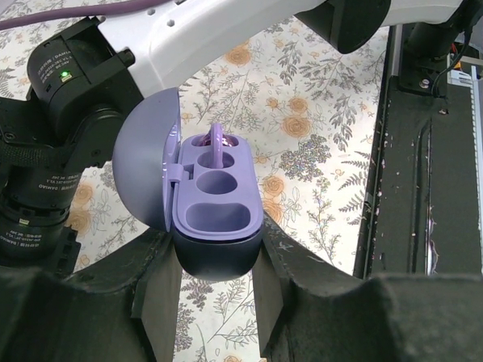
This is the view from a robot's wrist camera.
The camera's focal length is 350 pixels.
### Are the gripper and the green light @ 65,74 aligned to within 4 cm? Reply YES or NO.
NO

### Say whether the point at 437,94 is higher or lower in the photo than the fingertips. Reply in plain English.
The point at 437,94 is higher in the photo.

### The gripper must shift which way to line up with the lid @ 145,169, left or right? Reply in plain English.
With the gripper as reference, the lid @ 145,169 sits to the left.

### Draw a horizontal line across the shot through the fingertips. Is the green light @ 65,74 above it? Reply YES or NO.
YES.

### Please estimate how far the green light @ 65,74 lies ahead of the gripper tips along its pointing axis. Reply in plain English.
In the gripper's forward direction, the gap from the tips to the green light @ 65,74 measures 11.2 cm.

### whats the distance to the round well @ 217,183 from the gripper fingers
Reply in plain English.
The gap between the jaw tips and the round well @ 217,183 is about 3.5 cm.

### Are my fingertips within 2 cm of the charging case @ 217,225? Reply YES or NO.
NO

